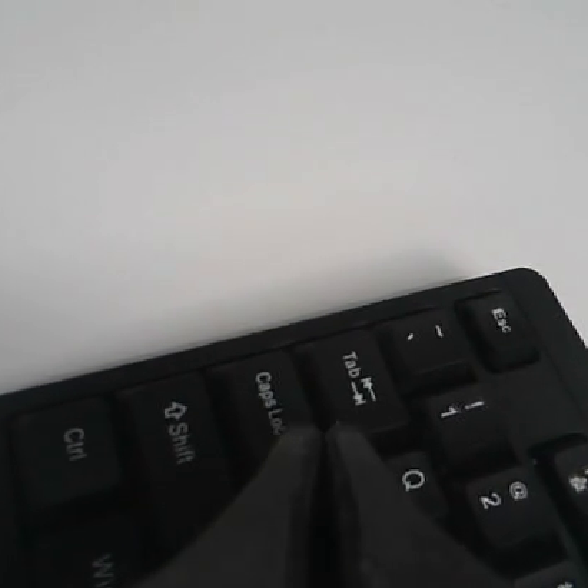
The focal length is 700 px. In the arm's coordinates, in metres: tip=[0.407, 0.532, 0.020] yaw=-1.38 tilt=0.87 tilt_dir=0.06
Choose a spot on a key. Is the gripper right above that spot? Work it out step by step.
Key: at (66, 447)
Spot straight below the gripper: (295, 546)
Error right in the image ≈ -0.045 m
Error up in the image ≈ 0.013 m
Image right, in the arm's axes = (cos(yaw), sin(yaw)) = (cos(-1.38), sin(-1.38)) = (0.190, -0.982)
Image up, in the arm's axes = (-sin(yaw), cos(yaw)) = (0.982, 0.190)
Move = error right × image right + error up × image up = -0.045 × (0.190, -0.982) + 0.013 × (0.982, 0.190) = (0.004, 0.047) m
New position = tip + move = (0.407, 0.532) + (0.004, 0.047) = (0.411, 0.579) m
Distance to move = √(0.004² + 0.047²) = 0.047 m
Lined up (within 0.02 m)? 0.047 ≥ 0.02, so no
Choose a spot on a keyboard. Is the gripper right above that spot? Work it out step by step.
Keyboard: at (70, 485)
Spot straight below the gripper: (295, 546)
Error right in the image ≈ -0.044 m
Error up in the image ≈ 0.006 m
Image right, in the arm's axes = (cos(yaw), sin(yaw)) = (cos(-1.38), sin(-1.38)) = (0.190, -0.982)
Image up, in the arm's axes = (-sin(yaw), cos(yaw)) = (0.982, 0.190)
Move = error right × image right + error up × image up = -0.044 × (0.190, -0.982) + 0.006 × (0.982, 0.190) = (-0.002, 0.044) m
New position = tip + move = (0.407, 0.532) + (-0.002, 0.044) = (0.405, 0.576) m
Distance to move = √((-0.002)² + 0.044²) = 0.044 m
Lined up (within 0.02 m)? 0.044 ≥ 0.02, so no
